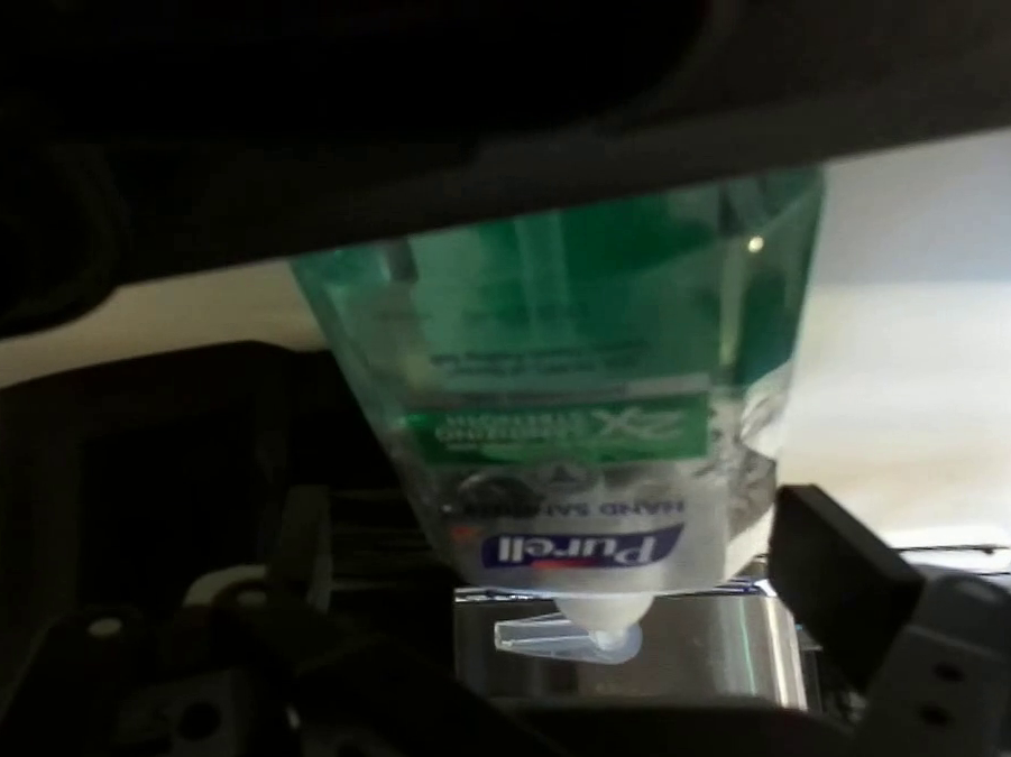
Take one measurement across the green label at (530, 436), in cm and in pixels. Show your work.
Real size: about 4.7 cm
Endpoints: (419, 444), (707, 425)
Size in pixels = sqrt((707 - 419)^2 + (444 - 425)^2) = 289 px
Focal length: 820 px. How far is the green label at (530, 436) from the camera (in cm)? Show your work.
Distance from the camera = focal length * real size / size in pixels = 820 * 4.7 / 289 = 13.3 cm
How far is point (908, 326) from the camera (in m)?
0.220
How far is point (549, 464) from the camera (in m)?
0.141
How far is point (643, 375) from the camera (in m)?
0.123
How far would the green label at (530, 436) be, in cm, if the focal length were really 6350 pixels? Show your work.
Distance from the camera = focal length * real size / size in pixels = 6350 * 4.7 / 289 = 103.3 cm
